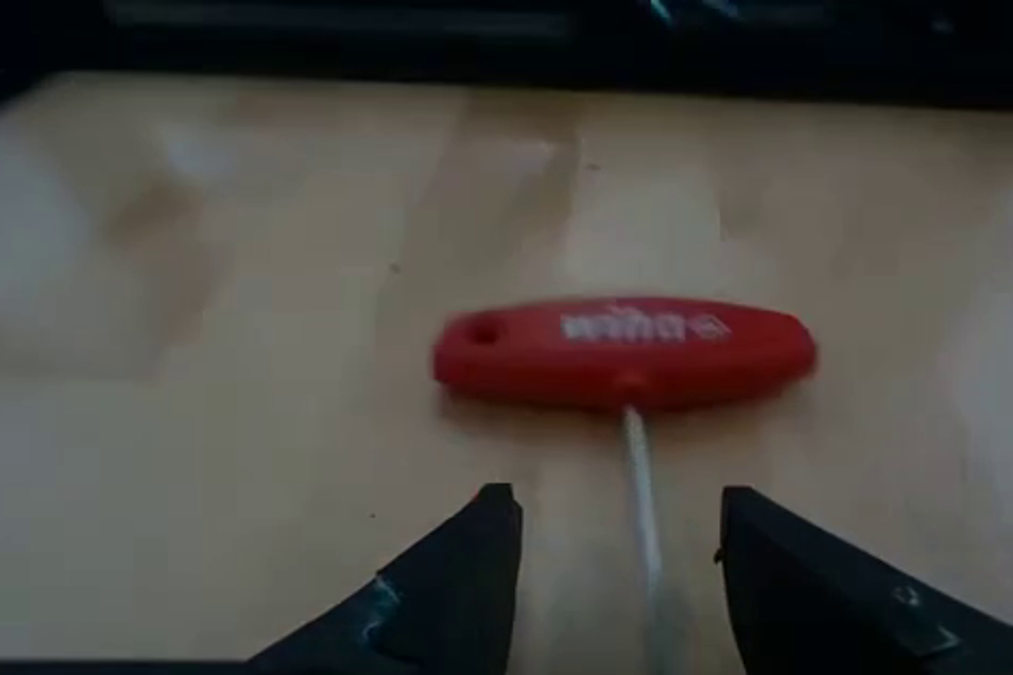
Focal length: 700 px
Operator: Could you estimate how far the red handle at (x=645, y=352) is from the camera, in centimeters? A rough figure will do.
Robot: Maybe 14 cm.
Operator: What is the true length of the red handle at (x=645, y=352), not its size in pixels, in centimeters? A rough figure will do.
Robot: Probably 8 cm.
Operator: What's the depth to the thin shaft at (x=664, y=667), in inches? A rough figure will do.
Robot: 4 in from the camera.
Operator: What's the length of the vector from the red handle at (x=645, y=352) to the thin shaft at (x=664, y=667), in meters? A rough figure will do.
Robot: Roughly 0.06 m in a straight line.
